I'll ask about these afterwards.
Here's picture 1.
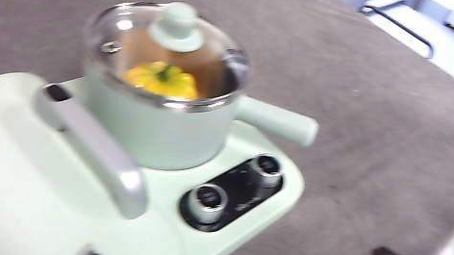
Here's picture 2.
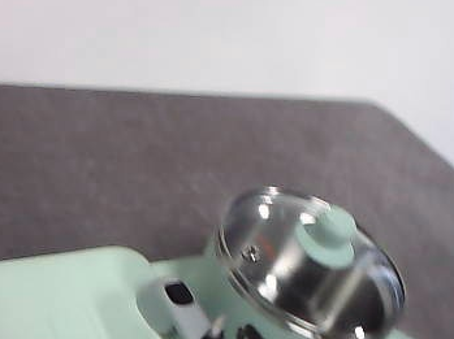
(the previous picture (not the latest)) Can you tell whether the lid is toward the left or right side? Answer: left
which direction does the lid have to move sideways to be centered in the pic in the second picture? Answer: left
